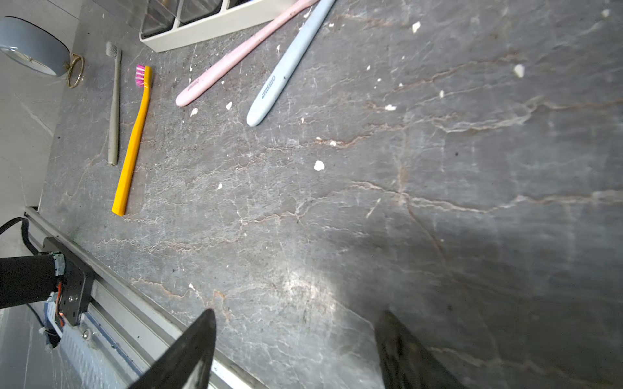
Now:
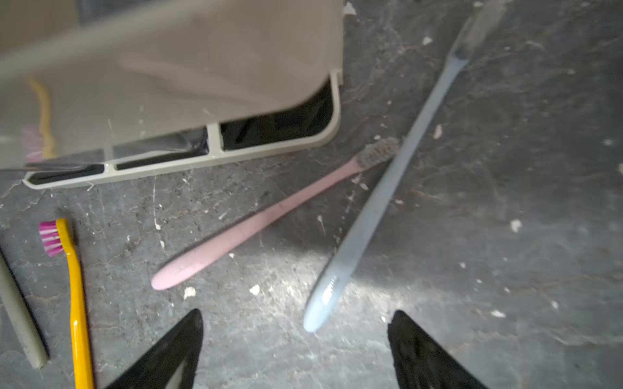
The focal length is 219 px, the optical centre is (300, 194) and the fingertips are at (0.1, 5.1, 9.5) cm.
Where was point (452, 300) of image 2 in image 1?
[355, 99]
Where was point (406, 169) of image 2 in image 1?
out of view
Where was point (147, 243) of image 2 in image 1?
[182, 81]
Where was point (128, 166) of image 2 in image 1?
[185, 23]
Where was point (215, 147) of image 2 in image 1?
[224, 8]
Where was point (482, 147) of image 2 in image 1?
out of view
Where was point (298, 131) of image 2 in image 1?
out of view
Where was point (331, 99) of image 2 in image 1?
out of view
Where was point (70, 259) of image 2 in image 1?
[145, 92]
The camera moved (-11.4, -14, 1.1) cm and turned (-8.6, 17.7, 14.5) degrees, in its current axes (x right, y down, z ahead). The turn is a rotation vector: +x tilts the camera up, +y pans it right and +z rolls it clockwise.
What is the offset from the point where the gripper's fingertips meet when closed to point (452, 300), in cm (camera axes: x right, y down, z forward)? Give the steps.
In image 1: (355, 99)
Lens distortion: small
With the camera's turn undone = (355, 99) rotated by (8.6, -17.7, -14.5) degrees = (257, 56)
Shift in y = 56 - 300 = -244 px
Pixels from centre = 56 - 194 = -138 px
Depth = (focal length * move down - pixels from centre * move ahead) / shift = (219 * (-14) - (-138) * 1.1) / (-244) = (-3066 - (-151.8)) / (-244) = -2914.2 / (-244) = 11.9 cm
Right of the camera: about 8.3 cm
Down from the camera: about 5.4 cm
Offset = (right, down, depth) - fingertips = (8.3, 5.4, 11.9) - (0.1, 5.1, 9.5) = (8.2, 0.3, 2.4) cm
Between the fingers? no
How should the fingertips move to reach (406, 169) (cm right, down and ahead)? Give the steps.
In image 1: out of view, so can't triangulate
Depth: about 12.4 cm
Right of the camera = (x - centre x) * depth / focal length = (406 - 300) * 12.4 / 219 = 6.0 cm
Down from the camera = (y - centre y) * depth / focal length = (169 - 194) * 12.4 / 219 = -1.4 cm
Offset = (right, down, depth) - fingertips = (6.0, -1.4, 12.4) - (0.1, 5.1, 9.5) = (5.9, -6.5, 2.9) cm
Between the fingers? no
